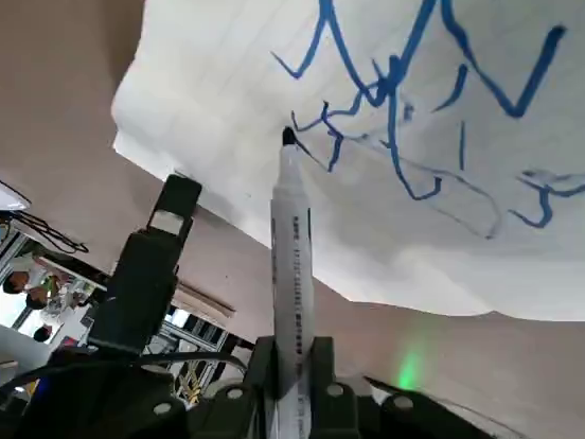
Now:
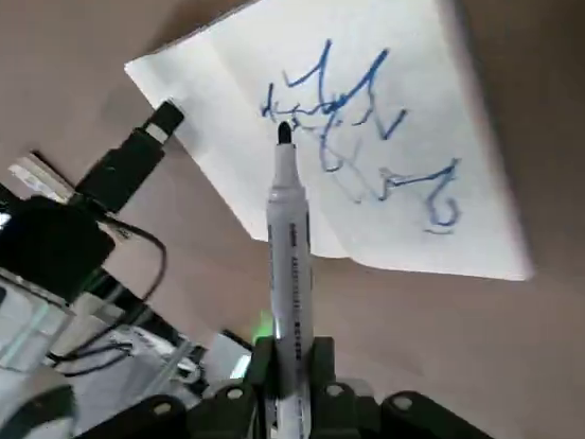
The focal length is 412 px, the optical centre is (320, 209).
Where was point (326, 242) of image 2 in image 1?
[450, 299]
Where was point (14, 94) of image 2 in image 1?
[74, 211]
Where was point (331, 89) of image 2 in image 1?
[368, 56]
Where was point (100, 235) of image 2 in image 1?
[143, 379]
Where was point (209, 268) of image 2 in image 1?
[320, 329]
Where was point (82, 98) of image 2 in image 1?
[112, 196]
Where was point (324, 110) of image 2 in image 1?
[372, 99]
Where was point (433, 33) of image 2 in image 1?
out of view
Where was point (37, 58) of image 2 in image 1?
[59, 171]
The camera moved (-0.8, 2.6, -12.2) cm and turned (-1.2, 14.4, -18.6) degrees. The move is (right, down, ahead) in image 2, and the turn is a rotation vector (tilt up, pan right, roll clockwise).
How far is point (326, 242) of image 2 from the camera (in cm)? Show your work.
Same point in image 1: (450, 299)
Lens distortion: small
Without the rotation = (450, 299) rotated by (1.2, -14.4, 18.6) degrees = (312, 306)
Parallax in y = 306 − 242 = 64 px
Pixels from centre = 306 − 209 = 97 px
Depth = (focal length × move down − pixels from centre × move ahead) ÷ parallax = (412 × 2.6 − 97 × (-12.2)) ÷ 64 = (1071.2 − (-1183.4)) ÷ 64 = 2254.6 ÷ 64 = 35.2 cm
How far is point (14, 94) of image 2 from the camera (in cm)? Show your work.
Same point in image 1: (74, 211)
Lens distortion: small
Without the rotation = (74, 211) rotated by (1.2, -14.4, 18.6) degrees = (-77, 87)
Parallax in x = -77 − 14 = -91 px
Pixels from centre = -77 − 320 = -397 px
Depth = (focal length × move right − pixels from centre × move ahead) ÷ parallax = (412 × (-0.8) − (-397) × (-12.2)) ÷ (-91) = (-329.6 − 4843.4) ÷ (-91) = -5173 ÷ (-91) = 56.8 cm
